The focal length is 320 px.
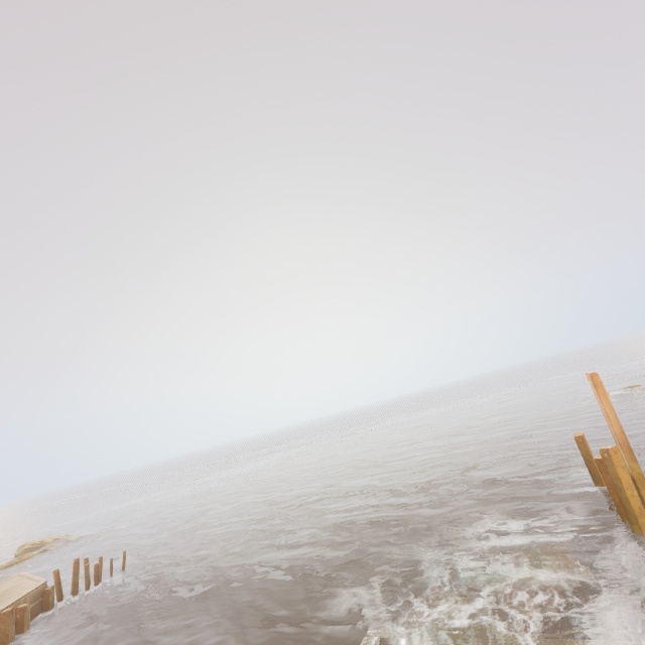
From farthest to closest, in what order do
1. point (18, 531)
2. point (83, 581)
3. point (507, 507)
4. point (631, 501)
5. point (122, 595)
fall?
point (18, 531)
point (83, 581)
point (122, 595)
point (507, 507)
point (631, 501)

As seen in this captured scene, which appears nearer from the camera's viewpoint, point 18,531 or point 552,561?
point 552,561

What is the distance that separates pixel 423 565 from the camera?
13867 millimetres

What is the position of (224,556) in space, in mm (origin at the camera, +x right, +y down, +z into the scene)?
(-6532, 15576, 21438)

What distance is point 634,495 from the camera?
10.5 metres

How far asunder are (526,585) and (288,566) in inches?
470

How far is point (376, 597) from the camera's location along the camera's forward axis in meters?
12.6

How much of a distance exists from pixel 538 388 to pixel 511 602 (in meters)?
82.3

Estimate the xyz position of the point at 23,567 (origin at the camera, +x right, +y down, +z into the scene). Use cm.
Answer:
(-2997, 2461, 3234)

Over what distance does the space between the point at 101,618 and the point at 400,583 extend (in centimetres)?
1640

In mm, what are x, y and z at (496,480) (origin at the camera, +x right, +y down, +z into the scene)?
(11868, 10767, 22016)

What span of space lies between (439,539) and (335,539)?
6.54 metres

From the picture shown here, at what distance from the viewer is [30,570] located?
32062 mm

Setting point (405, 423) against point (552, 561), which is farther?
point (405, 423)

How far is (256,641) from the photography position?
11844 mm

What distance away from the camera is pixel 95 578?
19562 mm

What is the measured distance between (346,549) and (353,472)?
21.0 metres

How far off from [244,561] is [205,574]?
92.3 inches

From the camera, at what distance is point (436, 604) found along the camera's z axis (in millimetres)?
10188

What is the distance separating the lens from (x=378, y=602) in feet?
40.1

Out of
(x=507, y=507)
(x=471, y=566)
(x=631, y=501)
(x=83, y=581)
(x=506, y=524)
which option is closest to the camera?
(x=631, y=501)

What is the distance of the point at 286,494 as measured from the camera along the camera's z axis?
35.5 m

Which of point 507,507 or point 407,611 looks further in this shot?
point 507,507
